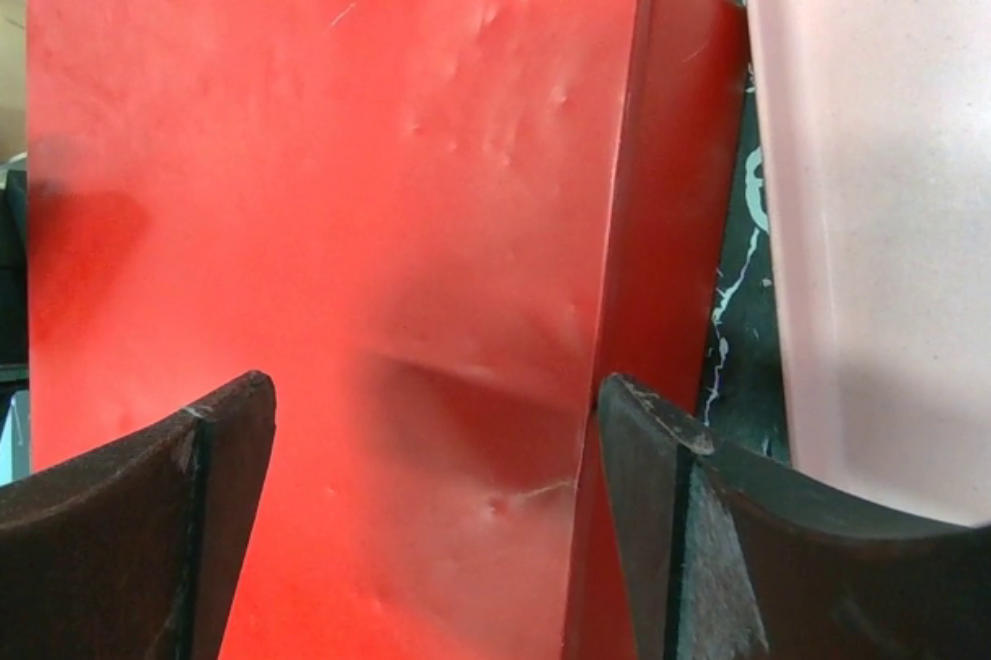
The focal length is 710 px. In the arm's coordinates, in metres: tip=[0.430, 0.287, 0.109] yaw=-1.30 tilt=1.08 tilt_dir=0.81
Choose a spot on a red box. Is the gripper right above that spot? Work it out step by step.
Red box: at (384, 124)
Where the gripper would land: (501, 377)
Offset right in the picture ≈ -0.028 m
Offset up in the picture ≈ 0.062 m
Picture right, in the arm's axes = (cos(yaw), sin(yaw)) = (cos(-1.30), sin(-1.30)) = (0.267, -0.964)
Picture up, in the arm's axes = (-sin(yaw), cos(yaw)) = (0.964, 0.267)
Move = offset right × picture right + offset up × picture up = -0.028 × (0.267, -0.964) + 0.062 × (0.964, 0.267) = (0.052, 0.044) m
Target = tip + move = (0.430, 0.287) + (0.052, 0.044) = (0.482, 0.331) m
Length of the move = √(0.052² + 0.044²) = 0.068 m
Lined up (within 0.02 m)? 0.068 ≥ 0.02, so no
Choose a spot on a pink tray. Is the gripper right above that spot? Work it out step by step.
Pink tray: at (954, 23)
Where the gripper would land: (501, 377)
Offset right in the picture ≈ 0.079 m
Offset up in the picture ≈ 0.079 m
Picture right, in the arm's axes = (cos(yaw), sin(yaw)) = (cos(-1.30), sin(-1.30)) = (0.267, -0.964)
Picture up, in the arm's axes = (-sin(yaw), cos(yaw)) = (0.964, 0.267)
Move = offset right × picture right + offset up × picture up = 0.079 × (0.267, -0.964) + 0.079 × (0.964, 0.267) = (0.097, -0.055) m
Target = tip + move = (0.430, 0.287) + (0.097, -0.055) = (0.527, 0.232) m
Length of the move = √(0.097² + (-0.055)²) = 0.112 m
Lined up (within 0.02 m)? 0.112 ≥ 0.02, so no
